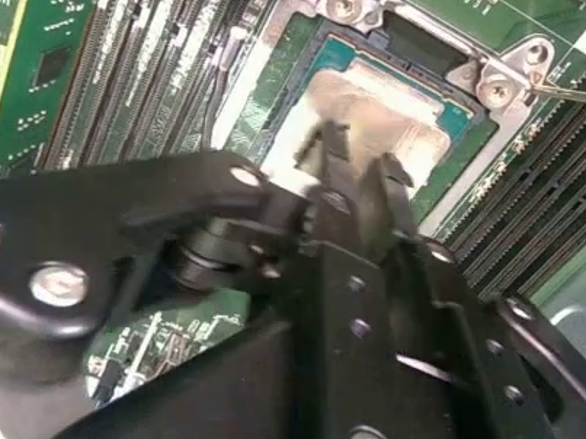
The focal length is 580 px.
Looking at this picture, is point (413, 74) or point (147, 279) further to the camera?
point (413, 74)

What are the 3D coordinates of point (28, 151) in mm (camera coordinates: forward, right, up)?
(155, -70, 18)

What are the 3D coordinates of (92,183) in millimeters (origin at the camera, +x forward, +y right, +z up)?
(87, -30, 5)

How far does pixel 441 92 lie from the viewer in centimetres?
15.2

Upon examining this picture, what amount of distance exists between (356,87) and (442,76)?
0.024m

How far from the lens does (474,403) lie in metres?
0.082

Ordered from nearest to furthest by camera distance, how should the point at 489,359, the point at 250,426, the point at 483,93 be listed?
1. the point at 250,426
2. the point at 489,359
3. the point at 483,93

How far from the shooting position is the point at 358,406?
0.068 m

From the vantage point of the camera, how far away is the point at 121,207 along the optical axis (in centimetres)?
8.6

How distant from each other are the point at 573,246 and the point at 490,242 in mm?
27

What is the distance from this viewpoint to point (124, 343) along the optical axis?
0.731 feet

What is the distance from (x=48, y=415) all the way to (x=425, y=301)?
6.7 cm

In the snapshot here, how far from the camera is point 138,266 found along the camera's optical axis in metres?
0.086

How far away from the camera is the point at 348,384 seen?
2.76 inches

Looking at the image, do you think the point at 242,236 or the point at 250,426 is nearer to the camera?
the point at 250,426

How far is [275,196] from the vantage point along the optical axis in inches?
4.46

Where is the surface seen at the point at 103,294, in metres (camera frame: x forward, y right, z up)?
(0.070, -0.023, -0.009)

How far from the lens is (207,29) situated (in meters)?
0.149

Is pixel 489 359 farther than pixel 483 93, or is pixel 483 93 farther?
pixel 483 93

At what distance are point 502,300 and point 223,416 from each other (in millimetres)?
71

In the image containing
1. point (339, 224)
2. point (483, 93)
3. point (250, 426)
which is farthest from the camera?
point (483, 93)

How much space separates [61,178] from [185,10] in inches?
3.04
